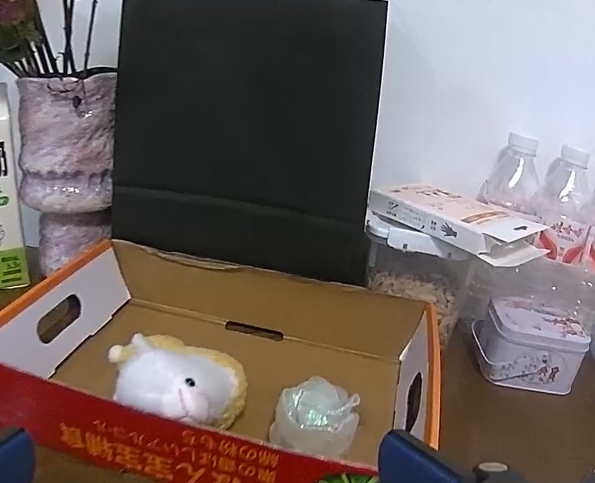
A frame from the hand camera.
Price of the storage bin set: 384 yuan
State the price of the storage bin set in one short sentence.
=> The storage bin set costs 384 yuan.
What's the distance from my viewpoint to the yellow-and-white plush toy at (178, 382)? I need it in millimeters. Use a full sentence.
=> The yellow-and-white plush toy at (178, 382) appears at a camera distance of 294 millimetres.
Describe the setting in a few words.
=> a cluttered brown surface against a white wall
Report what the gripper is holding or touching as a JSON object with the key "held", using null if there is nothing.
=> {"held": null}
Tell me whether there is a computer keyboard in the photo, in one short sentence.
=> No, there is no computer keyboard in the photo.
